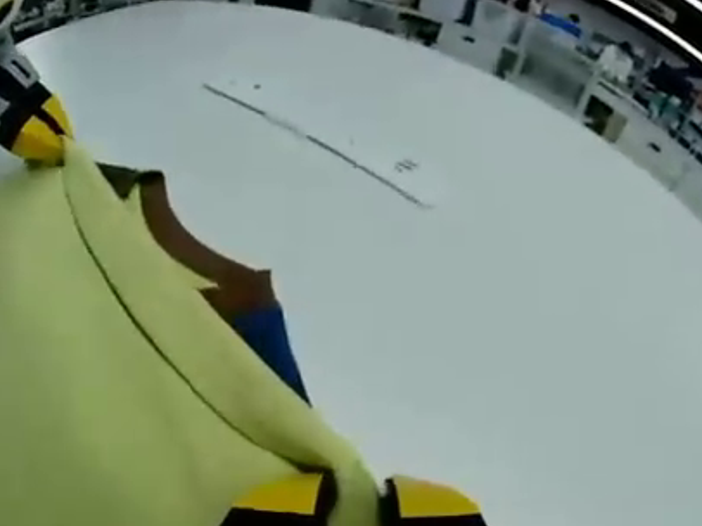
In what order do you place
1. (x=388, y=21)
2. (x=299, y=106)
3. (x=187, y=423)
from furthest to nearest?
(x=388, y=21) > (x=299, y=106) > (x=187, y=423)

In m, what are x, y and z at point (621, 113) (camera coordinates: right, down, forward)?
(1.467, -0.876, 1.493)

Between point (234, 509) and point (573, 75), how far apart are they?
2.197m

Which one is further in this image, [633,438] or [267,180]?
[267,180]

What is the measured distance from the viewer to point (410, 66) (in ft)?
1.694

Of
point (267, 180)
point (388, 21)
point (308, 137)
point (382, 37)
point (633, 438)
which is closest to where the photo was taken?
point (633, 438)

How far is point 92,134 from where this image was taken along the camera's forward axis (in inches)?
10.31

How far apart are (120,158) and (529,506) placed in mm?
336

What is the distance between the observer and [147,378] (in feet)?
0.397

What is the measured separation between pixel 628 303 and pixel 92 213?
0.365 meters

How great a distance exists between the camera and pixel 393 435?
0.433 ft

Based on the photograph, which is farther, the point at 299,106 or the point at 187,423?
the point at 299,106

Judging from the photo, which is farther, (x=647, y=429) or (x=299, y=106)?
(x=299, y=106)

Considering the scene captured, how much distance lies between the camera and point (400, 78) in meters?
0.452

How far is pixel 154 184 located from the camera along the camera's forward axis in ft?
0.689

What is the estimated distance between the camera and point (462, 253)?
0.706 feet

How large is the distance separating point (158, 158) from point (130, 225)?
0.094m

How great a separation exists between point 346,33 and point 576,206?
1.958 feet

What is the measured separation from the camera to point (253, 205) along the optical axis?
0.215m

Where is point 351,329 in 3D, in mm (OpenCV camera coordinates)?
(0, 30, 164)

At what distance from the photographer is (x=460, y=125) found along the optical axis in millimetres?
364

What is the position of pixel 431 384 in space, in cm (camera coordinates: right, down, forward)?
(3.5, 5.2, 15.0)

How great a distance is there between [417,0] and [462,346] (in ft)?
8.461
